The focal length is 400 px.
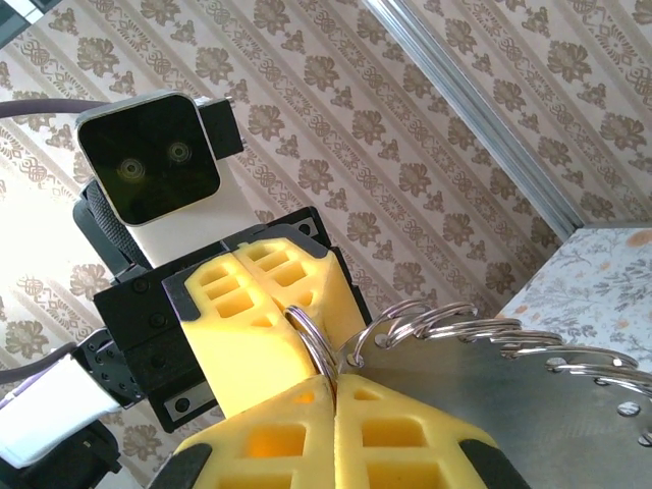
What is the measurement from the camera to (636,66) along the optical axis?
1.658ft

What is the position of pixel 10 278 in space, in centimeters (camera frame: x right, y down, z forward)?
(-54.3, 5.9, 67.1)

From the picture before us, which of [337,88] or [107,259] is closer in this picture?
[107,259]

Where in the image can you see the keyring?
[314, 341]

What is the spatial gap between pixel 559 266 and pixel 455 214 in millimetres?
210

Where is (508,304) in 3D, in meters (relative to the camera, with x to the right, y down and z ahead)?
(0.340, 0.113, 0.749)

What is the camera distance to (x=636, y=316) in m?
0.518

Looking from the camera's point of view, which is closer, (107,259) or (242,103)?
(107,259)

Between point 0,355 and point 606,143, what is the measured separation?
3.491 ft

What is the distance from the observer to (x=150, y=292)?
157 millimetres

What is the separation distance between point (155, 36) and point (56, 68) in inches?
6.84

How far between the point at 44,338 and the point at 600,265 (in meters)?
0.947

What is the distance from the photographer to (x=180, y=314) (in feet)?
0.382

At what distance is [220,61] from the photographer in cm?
71.9

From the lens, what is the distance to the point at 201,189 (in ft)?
0.549

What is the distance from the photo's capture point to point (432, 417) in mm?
70

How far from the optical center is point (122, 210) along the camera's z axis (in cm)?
15.5

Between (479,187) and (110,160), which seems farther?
(479,187)
